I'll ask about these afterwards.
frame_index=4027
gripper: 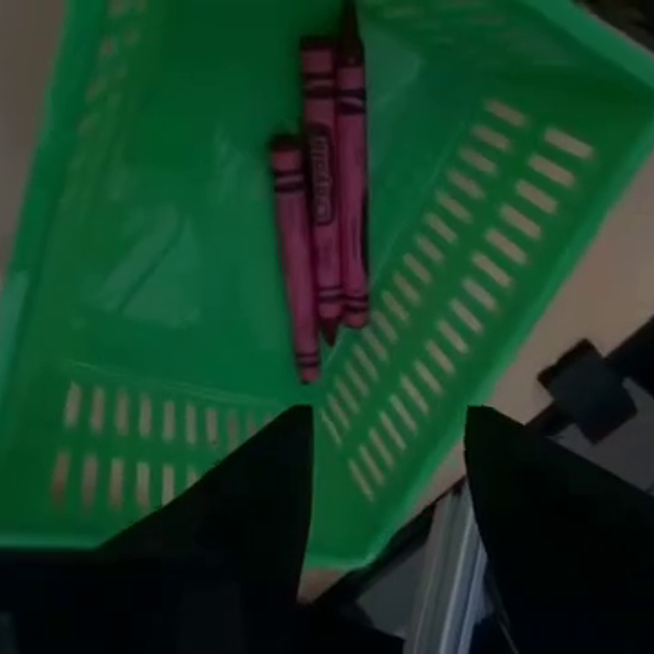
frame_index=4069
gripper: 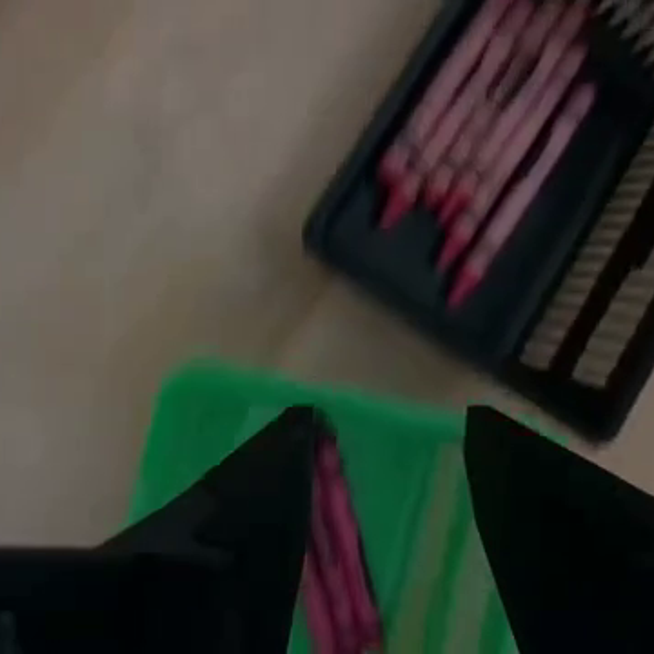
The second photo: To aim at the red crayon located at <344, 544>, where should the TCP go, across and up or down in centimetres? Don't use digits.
left one centimetre / down eight centimetres
